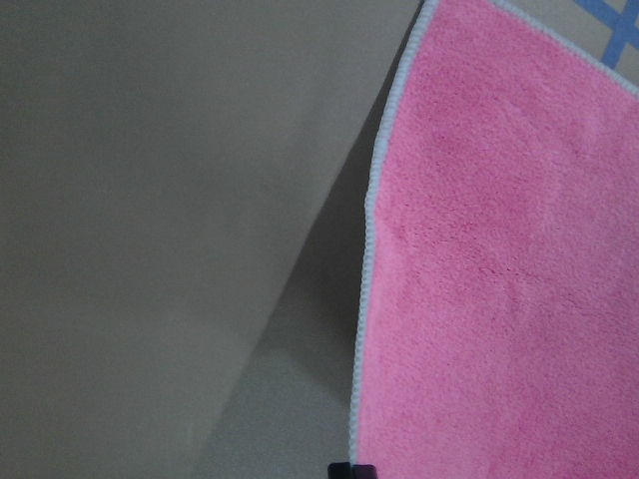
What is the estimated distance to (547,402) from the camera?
240 mm

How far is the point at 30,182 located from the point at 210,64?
0.090 metres

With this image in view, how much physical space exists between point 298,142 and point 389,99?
0.162 ft

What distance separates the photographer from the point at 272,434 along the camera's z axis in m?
0.221

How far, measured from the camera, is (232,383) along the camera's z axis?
0.705ft

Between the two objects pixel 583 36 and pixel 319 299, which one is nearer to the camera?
pixel 319 299

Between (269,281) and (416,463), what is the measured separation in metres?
0.111

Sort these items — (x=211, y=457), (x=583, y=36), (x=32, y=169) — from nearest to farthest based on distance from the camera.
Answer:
(x=32, y=169) → (x=211, y=457) → (x=583, y=36)

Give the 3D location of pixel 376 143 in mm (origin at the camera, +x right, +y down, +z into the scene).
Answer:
(27, -47, 221)

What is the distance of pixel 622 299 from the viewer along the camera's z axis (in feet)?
0.813

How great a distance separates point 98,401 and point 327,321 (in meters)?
0.108

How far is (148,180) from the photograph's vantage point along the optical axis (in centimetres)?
20.1

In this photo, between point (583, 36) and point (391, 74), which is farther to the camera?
point (583, 36)

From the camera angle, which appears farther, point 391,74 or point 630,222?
point 630,222

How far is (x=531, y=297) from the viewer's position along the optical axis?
23.4 cm

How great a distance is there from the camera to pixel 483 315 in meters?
0.230

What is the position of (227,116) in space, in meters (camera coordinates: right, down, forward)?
(-0.041, -0.056, 0.206)

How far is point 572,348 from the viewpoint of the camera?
0.241 m

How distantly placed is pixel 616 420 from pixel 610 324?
5.2 centimetres

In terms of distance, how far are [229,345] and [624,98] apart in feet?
0.797

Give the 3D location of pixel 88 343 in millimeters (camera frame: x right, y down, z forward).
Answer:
(-100, 44, 200)

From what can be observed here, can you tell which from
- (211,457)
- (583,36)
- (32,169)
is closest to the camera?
(32,169)

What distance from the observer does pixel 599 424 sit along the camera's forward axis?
24.5 centimetres
